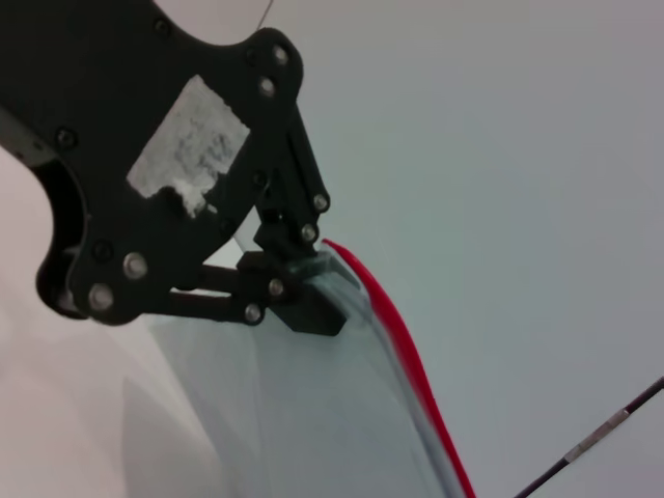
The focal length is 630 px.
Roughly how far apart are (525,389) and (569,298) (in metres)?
0.05

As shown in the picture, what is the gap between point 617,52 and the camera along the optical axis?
0.30 m

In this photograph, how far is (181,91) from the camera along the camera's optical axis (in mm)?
116

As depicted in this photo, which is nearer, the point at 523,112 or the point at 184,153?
the point at 184,153

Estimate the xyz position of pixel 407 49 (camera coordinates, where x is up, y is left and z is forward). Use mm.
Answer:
(117, -39, 367)

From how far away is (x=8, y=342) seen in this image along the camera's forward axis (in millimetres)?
305

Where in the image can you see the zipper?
(399,352)

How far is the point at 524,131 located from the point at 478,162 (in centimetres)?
2.8

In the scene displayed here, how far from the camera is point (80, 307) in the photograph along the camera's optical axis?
0.345ft

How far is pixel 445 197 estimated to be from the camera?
352 mm

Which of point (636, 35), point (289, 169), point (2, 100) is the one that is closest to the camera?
point (2, 100)

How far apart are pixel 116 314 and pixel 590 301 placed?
25.8cm

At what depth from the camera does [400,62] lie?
36.9cm

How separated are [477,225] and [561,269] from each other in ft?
0.16

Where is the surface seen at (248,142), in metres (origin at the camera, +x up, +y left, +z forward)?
(0.021, 0.018, 0.125)

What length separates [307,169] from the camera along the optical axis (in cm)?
13.7

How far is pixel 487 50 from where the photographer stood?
0.34 meters
